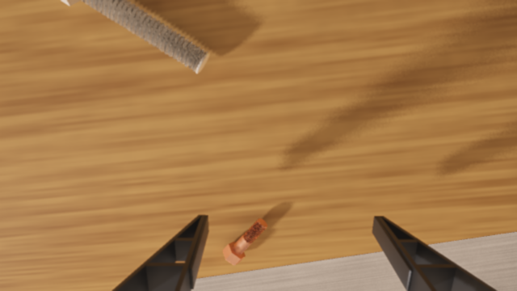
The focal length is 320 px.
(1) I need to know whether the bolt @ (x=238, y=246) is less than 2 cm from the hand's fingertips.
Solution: no
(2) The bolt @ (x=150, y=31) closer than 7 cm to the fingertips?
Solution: no
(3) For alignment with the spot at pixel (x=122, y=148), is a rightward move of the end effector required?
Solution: no
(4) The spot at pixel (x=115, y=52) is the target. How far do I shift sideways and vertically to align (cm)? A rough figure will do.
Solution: left by 7, up by 7
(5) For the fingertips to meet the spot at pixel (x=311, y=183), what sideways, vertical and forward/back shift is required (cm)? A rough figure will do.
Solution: right by 1, up by 1, forward by 2
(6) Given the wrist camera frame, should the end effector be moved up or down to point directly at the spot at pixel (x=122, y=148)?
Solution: up
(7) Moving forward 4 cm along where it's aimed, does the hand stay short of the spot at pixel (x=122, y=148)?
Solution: no
